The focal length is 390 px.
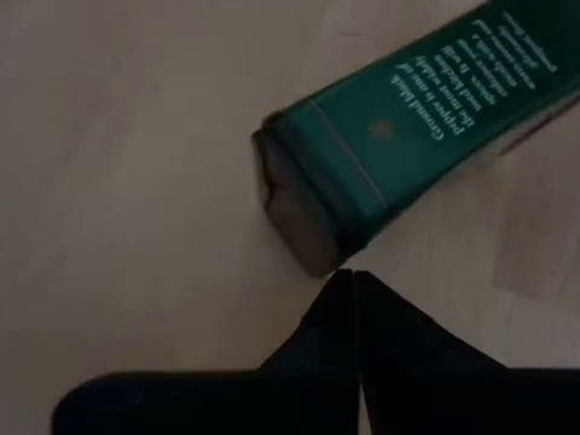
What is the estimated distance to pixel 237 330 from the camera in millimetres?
120

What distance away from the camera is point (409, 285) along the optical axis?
0.410 ft

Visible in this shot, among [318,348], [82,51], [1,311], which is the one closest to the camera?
[318,348]

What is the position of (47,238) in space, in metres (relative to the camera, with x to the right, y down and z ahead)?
(-0.073, 0.006, 0.124)

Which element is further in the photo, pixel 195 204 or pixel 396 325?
pixel 195 204

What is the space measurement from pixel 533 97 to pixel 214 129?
96 mm

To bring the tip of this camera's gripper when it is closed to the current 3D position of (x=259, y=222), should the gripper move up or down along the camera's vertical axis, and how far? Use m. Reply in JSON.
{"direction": "up", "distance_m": 0.018}

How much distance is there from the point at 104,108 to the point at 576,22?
0.447ft

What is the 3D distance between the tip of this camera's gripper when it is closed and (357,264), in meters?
0.019

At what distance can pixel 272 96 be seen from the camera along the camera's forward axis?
13.9cm

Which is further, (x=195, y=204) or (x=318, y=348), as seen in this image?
(x=195, y=204)

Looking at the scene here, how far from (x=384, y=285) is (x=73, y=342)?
91mm

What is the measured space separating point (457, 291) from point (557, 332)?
3.7cm

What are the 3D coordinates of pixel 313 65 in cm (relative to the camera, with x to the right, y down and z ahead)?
(0.9, -5.5, 14.3)

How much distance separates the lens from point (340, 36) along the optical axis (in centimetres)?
14.7

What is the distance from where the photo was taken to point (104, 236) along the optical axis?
0.125 metres

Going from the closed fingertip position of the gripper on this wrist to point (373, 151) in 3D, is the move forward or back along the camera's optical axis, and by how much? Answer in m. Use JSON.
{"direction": "back", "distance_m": 0.035}

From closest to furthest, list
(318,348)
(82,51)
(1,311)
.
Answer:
(318,348) → (1,311) → (82,51)

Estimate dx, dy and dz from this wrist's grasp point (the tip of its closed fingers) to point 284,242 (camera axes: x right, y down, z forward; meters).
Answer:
(-0.021, -0.012, 0.019)

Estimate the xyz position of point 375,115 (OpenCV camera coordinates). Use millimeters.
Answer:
(17, -20, 75)

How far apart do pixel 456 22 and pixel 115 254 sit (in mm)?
112

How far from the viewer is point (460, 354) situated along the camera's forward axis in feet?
0.196

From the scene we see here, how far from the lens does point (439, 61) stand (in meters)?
0.078

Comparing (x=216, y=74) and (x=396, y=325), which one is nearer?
(x=396, y=325)

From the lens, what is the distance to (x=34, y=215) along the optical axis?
0.126 m

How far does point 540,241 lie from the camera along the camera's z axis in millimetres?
130

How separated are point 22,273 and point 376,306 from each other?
10.6 centimetres
